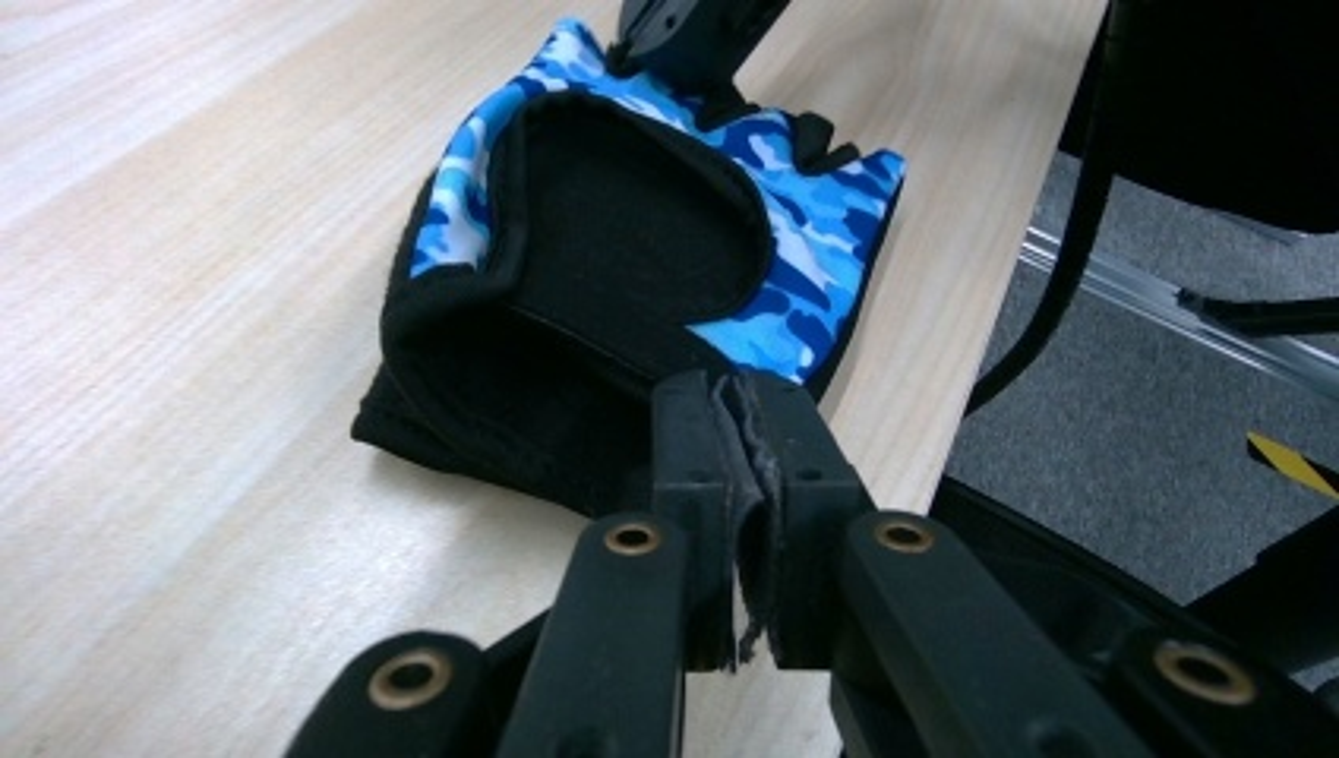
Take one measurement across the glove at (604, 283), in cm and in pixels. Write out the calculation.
Real size ≈ 7.9 cm
Opposite edges: (416, 210), (831, 372)
Size in pixels = √((831 - 416)² + (372 - 210)²) = 445 px
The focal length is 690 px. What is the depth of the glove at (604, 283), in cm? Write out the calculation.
Distance = focal length × real size / size in pixels = 690 × 7.9 / 445 = 12.2 cm
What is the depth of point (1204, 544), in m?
0.947
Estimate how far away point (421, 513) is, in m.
0.123
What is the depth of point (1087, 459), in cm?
99.1
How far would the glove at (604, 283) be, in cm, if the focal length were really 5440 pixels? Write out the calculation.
Distance = focal length × real size / size in pixels = 5440 × 7.9 / 445 = 96.6 cm
